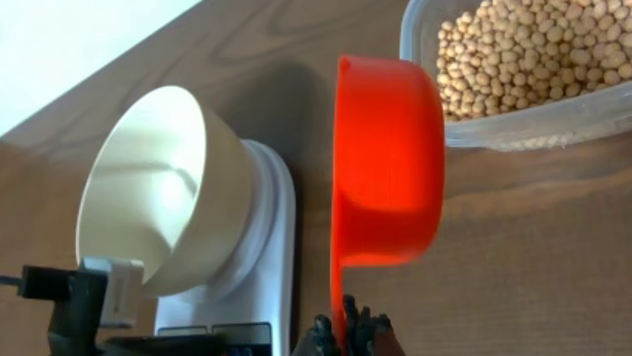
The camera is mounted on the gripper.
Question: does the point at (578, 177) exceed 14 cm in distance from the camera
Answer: Yes

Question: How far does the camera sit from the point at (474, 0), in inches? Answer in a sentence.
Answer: The camera sees the point at (474, 0) at a depth of 11.7 in.

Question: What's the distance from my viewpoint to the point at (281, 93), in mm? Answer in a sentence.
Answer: The camera is separated from the point at (281, 93) by 469 mm.

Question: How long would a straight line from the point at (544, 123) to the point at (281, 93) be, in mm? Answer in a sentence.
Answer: The distance separating the point at (544, 123) and the point at (281, 93) is roughly 284 mm.

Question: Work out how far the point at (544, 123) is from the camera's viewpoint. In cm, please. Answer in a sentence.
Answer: In this image, the depth of the point at (544, 123) is roughly 22.6 cm.

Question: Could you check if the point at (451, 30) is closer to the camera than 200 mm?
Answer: No

